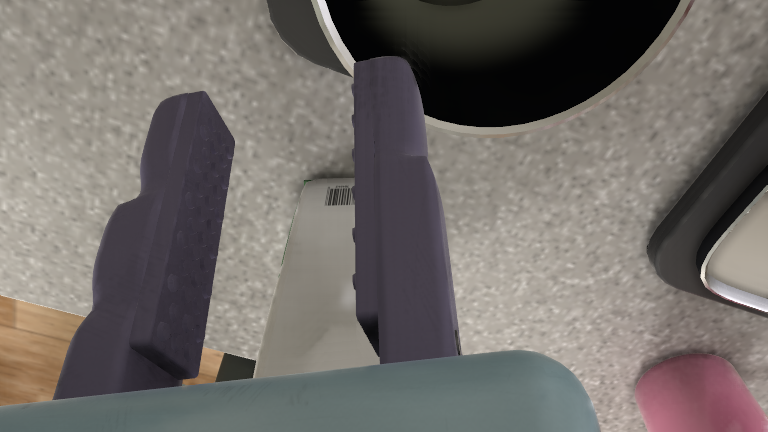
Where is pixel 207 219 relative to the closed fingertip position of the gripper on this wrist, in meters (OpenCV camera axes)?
(-0.028, 0.026, -0.009)

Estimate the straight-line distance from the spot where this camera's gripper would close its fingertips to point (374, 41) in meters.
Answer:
0.050

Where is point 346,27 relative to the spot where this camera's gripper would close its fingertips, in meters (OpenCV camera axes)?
(-0.004, -0.022, 0.025)

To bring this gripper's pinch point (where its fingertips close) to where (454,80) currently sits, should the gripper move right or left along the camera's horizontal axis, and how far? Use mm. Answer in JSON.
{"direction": "right", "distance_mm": 26}

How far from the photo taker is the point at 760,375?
43.3 centimetres

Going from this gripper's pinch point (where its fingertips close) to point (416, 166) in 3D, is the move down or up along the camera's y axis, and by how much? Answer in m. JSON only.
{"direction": "down", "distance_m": 0.018}

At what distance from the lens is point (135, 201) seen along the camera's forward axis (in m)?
0.099

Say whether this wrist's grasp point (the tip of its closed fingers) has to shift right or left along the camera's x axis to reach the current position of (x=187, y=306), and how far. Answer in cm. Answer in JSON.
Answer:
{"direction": "left", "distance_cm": 2.8}

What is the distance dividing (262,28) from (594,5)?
0.585 ft

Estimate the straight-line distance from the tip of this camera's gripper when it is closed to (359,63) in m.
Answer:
0.008

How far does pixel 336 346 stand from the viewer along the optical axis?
0.225m

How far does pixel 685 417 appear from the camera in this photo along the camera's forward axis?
1.253 ft

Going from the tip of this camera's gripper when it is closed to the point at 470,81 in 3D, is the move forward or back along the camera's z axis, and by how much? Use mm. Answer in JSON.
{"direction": "forward", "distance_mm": 53}

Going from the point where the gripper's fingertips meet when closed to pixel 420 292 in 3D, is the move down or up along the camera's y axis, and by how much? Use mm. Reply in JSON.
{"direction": "down", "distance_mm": 36}

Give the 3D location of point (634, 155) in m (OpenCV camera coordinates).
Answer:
(0.146, -0.035, 0.327)

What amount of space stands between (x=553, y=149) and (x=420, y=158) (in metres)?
0.253

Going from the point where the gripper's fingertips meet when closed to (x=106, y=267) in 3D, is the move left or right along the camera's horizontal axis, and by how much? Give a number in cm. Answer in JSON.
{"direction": "left", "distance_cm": 4.0}

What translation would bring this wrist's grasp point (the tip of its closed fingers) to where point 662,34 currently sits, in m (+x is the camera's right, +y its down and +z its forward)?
(0.069, -0.016, 0.013)

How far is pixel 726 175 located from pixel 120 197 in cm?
35.5

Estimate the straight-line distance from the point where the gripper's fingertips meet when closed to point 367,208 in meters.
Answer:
0.037
